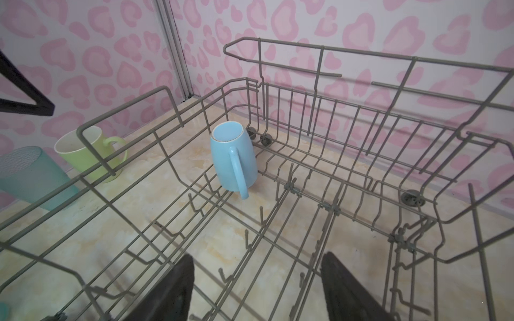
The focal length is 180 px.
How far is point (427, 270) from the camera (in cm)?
28.7
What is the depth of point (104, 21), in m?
0.47
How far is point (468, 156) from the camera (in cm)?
35.2
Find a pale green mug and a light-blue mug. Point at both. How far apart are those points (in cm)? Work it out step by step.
Pale green mug: at (72, 153), depth: about 34.5 cm
Light-blue mug: at (233, 153), depth: about 28.4 cm
Difference across the image: about 31.7 cm
Depth difference = 34.5 - 28.4 = 6.1 cm
Straight-line distance = sqrt(difference across the image^2 + depth difference^2) = sqrt(31.7^2 + 6.1^2) = 32.3 cm
